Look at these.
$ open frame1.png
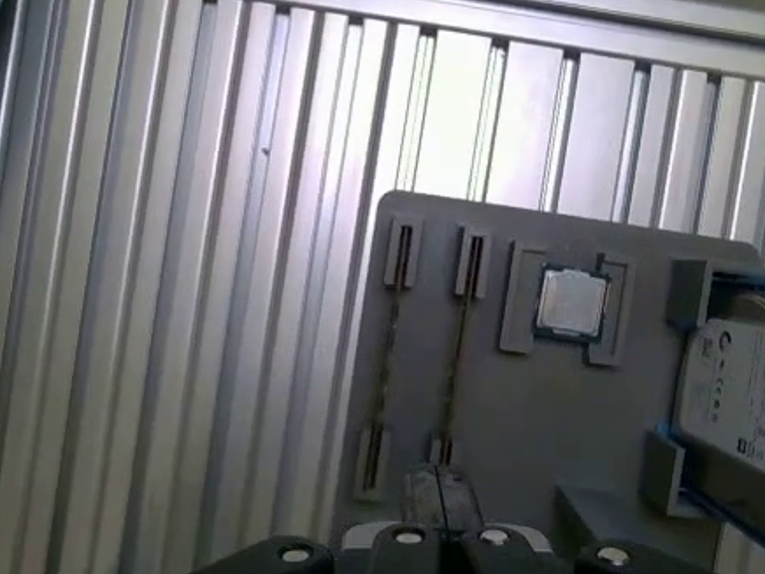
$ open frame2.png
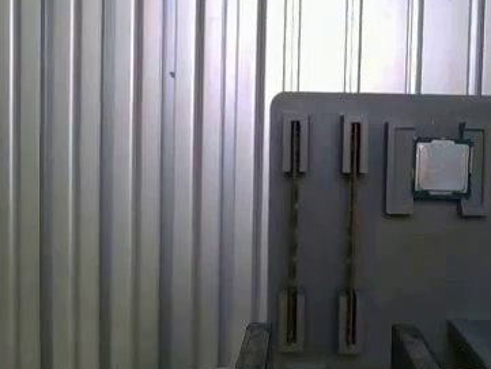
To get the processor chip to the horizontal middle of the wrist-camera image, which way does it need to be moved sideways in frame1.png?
left

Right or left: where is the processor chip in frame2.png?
right

